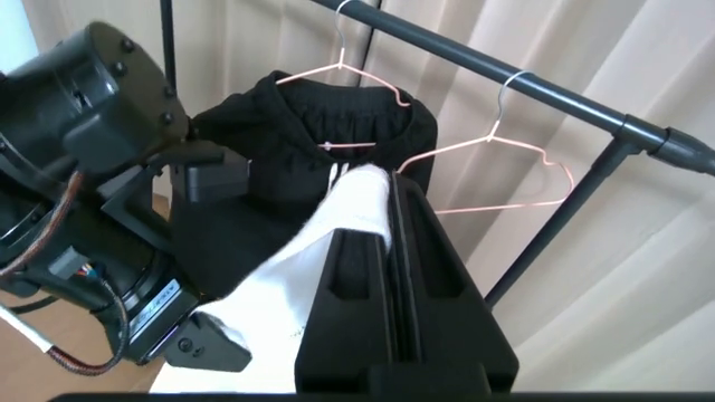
Relative to the camera, the point at (354, 141) sits at a depth of 0.642 m.
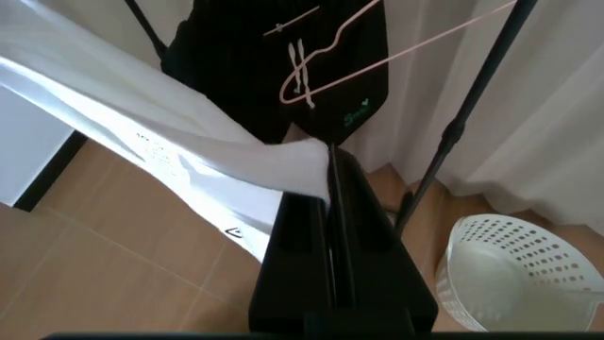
Relative to the camera, the point at (492, 43) sits at a depth of 0.687 m.
